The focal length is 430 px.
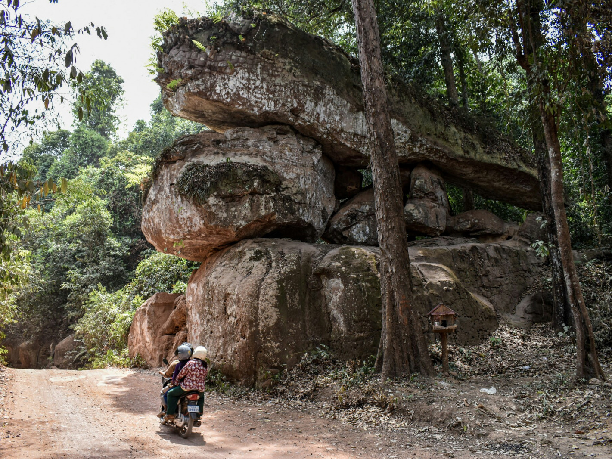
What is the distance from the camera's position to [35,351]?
1900cm

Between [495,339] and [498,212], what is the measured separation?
770 cm

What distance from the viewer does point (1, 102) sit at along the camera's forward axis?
728 cm

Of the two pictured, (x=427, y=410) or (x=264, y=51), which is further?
(x=264, y=51)

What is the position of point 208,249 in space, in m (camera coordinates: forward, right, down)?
(11.45, -2.60, 0.52)

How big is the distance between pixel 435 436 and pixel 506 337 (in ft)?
17.2

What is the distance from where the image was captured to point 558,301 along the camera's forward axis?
1055cm

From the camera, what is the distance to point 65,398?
851 centimetres

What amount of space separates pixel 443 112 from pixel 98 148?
1071 inches

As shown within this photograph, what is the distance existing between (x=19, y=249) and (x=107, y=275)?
31.0 feet

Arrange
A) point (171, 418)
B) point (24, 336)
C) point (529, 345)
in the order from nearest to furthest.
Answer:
1. point (171, 418)
2. point (529, 345)
3. point (24, 336)

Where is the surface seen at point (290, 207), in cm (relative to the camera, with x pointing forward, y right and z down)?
(1104, -41, -56)

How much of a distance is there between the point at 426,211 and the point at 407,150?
1841 millimetres

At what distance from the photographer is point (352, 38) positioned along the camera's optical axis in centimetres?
1711

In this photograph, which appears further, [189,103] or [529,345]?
[189,103]

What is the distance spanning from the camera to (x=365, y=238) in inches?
491

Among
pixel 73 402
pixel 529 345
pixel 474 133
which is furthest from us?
pixel 474 133

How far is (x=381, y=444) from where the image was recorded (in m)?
5.84

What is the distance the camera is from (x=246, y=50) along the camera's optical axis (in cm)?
1153

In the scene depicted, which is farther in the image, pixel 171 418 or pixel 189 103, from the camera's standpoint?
pixel 189 103

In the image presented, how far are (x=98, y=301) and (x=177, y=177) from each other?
8.30 metres

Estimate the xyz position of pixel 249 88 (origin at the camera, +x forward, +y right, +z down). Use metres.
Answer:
(11.51, -1.51, -3.75)

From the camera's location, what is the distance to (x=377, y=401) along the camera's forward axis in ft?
23.1
